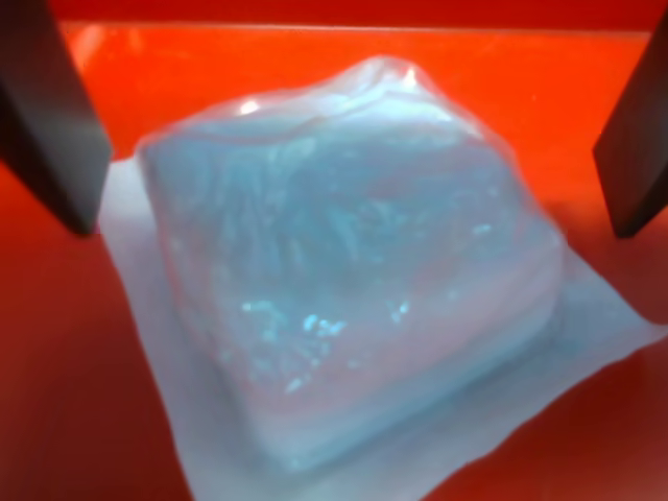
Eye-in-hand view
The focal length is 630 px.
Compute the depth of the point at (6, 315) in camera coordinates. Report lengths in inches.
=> 4.4 inches
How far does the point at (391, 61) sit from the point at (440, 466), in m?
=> 0.094 metres
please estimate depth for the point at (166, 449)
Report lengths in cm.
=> 9.5 centimetres
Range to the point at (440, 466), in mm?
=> 89 millimetres
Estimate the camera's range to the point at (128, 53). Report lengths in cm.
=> 16.3 centimetres
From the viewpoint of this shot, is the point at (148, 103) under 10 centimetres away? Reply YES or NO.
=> NO
